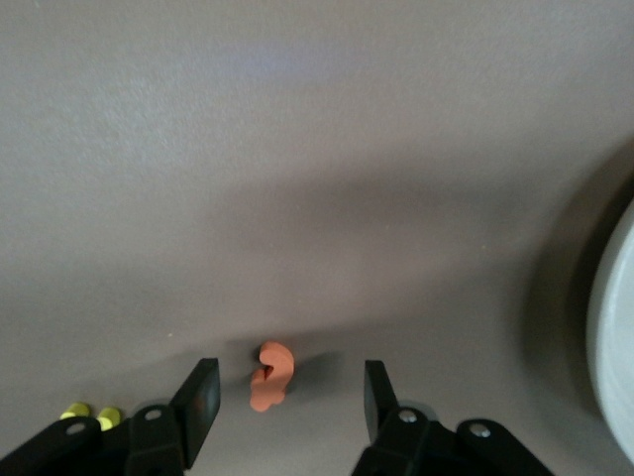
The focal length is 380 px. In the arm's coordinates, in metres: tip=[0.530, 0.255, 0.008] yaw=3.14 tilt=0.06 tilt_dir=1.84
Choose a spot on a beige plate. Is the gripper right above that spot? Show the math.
Beige plate: pixel (615, 327)
Where the gripper would land: (295, 367)
Error right in the picture ~ 0.132 m
Error up in the picture ~ 0.022 m
Picture right, in the arm's axes = (cos(yaw), sin(yaw)) = (cos(3.14), sin(3.14)) = (-1.000, 0.002)
Picture up, in the arm's axes = (-sin(yaw), cos(yaw)) = (-0.002, -1.000)
Move = error right * picture right + error up * picture up = 0.132 * (-1.000, 0.002) + 0.022 * (-0.002, -1.000) = (-0.132, -0.022) m
New position = tip + move = (0.530, 0.255) + (-0.132, -0.022) = (0.398, 0.233) m
Distance to move = sqrt((-0.132)**2 + (-0.022)**2) = 0.134 m
Lined up (within 0.02 m)? 0.134 >= 0.02, so no
